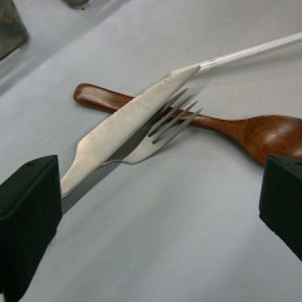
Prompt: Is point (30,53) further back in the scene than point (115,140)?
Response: Yes.

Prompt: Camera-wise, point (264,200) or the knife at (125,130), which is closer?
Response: point (264,200)

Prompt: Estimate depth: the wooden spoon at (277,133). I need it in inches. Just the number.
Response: 7.0

